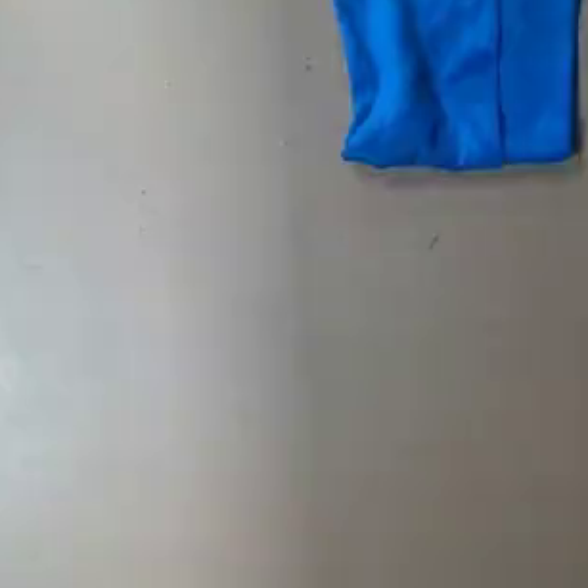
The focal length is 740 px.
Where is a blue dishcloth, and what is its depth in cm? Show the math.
Position in the image: (460, 60)
Opposite edges: (341, 44), (579, 26)
Size in the image = sqrt((579 - 341)**2 + (44 - 26)**2) = 239 px
Real size ~ 17.1 cm
Distance from the camera = focal length * real size / size in the image = 740 * 17.1 / 239 = 52.9 cm
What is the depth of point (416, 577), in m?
0.641
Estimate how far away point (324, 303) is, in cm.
58.5
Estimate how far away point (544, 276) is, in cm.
57.6
